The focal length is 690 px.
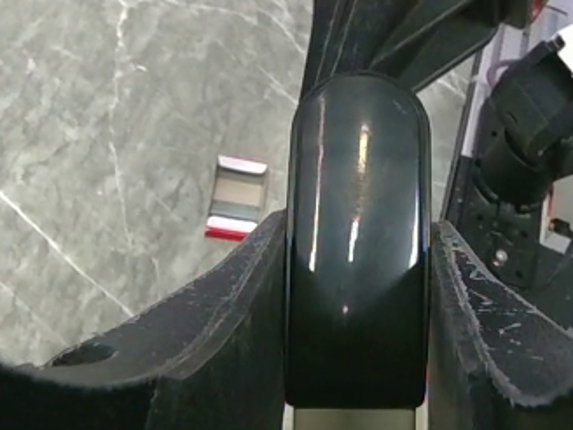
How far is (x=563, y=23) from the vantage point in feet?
2.421

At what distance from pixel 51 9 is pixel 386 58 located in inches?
19.39

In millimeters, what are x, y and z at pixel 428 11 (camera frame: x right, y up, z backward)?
(42, 61, -197)

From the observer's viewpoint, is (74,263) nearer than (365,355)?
No

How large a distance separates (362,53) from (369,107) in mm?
64

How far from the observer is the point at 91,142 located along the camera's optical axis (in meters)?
0.545

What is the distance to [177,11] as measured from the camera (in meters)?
0.639

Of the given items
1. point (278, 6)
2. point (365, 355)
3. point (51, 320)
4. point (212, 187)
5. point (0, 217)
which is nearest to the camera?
point (365, 355)

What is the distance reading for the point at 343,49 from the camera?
19.1 cm

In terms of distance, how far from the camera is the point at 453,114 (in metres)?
0.634

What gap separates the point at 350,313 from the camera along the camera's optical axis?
0.307 ft

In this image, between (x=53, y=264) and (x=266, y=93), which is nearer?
(x=53, y=264)

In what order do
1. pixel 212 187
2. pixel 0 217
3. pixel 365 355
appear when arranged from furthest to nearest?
1. pixel 212 187
2. pixel 0 217
3. pixel 365 355

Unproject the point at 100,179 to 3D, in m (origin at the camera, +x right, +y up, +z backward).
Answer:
(-0.135, 0.028, -0.529)

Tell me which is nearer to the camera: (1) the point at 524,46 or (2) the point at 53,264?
(2) the point at 53,264

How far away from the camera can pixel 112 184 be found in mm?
528

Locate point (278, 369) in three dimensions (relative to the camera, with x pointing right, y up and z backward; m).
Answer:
(-0.001, -0.016, -0.074)

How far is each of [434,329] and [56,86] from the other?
0.535m

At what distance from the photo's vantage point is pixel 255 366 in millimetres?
75

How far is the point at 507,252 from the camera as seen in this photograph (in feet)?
1.776

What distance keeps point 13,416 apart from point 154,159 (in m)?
0.520

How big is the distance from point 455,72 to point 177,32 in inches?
10.63

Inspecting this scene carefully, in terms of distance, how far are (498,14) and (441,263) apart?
0.125 m
